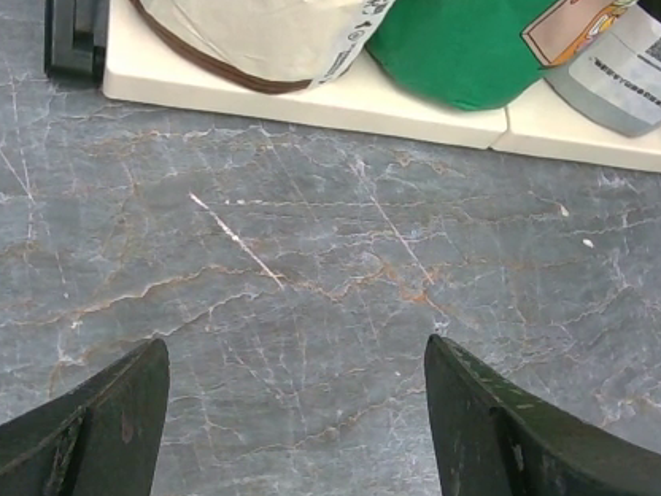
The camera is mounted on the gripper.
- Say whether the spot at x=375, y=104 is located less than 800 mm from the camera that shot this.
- yes
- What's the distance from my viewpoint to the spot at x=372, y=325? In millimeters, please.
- 332 mm
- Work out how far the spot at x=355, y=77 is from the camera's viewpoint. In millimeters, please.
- 345 mm
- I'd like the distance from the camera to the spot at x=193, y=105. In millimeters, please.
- 322 mm
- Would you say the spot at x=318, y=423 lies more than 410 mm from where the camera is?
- no
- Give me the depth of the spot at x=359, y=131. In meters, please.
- 0.369 m
